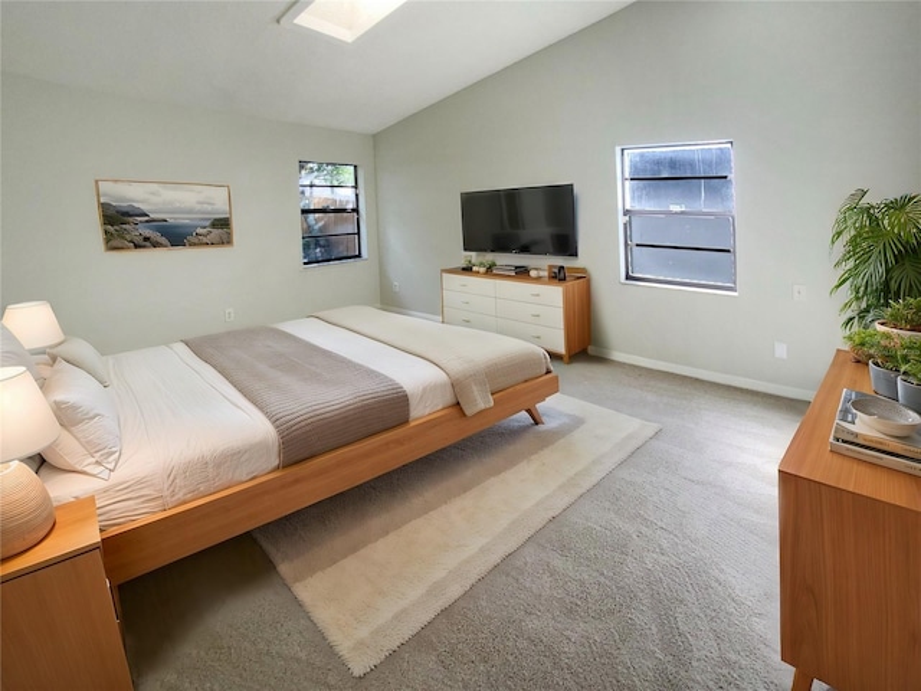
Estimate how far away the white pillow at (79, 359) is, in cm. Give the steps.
Endpoints: (46, 350), (110, 382)
True size ≈ 36.2 cm
Size in the image = √((110 − 46)² + (382 − 350)²) = 72 px
Focal length ≈ 520 px
Distance = focal length × true size ÷ size in the image = 520 × 36.2 ÷ 72 = 261.4 cm
